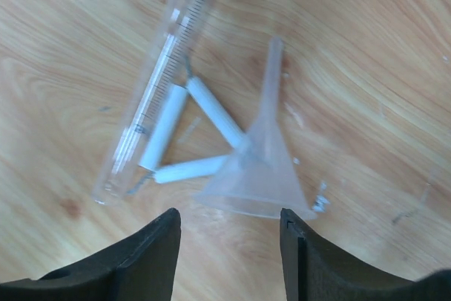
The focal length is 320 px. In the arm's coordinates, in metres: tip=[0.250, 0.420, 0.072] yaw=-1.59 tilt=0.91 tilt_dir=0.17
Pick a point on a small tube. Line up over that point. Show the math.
Small tube: pixel (200, 92)
Spot straight below the gripper: (252, 209)
Error right in the image ≈ -0.028 m
Error up in the image ≈ 0.071 m
Image right, in the arm's axes = (cos(yaw), sin(yaw)) = (cos(-1.59), sin(-1.59)) = (-0.019, -1.000)
Image up, in the arm's axes = (-sin(yaw), cos(yaw)) = (1.000, -0.019)
Move = error right · image right + error up · image up = -0.028 · (-0.019, -1.000) + 0.071 · (1.000, -0.019) = (0.072, 0.027) m
Goal = tip + move = (0.250, 0.420) + (0.072, 0.027) = (0.322, 0.447) m
Distance to move = √(0.072² + 0.027²) = 0.077 m
Lined up already (within 0.02 m)? 0.077 ≥ 0.02, so no
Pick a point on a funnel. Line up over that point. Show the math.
Funnel: pixel (253, 188)
Spot straight below the gripper: (252, 209)
Error right in the image ≈ 0.002 m
Error up in the image ≈ 0.013 m
Image right, in the arm's axes = (cos(yaw), sin(yaw)) = (cos(-1.59), sin(-1.59)) = (-0.019, -1.000)
Image up, in the arm's axes = (-sin(yaw), cos(yaw)) = (1.000, -0.019)
Move = error right · image right + error up · image up = 0.002 · (-0.019, -1.000) + 0.013 · (1.000, -0.019) = (0.013, -0.002) m
Goal = tip + move = (0.250, 0.420) + (0.013, -0.002) = (0.263, 0.418) m
Distance to move = √(0.013² + (-0.002)²) = 0.013 m
Lined up already (within 0.02 m)? 0.013 < 0.02, so yes
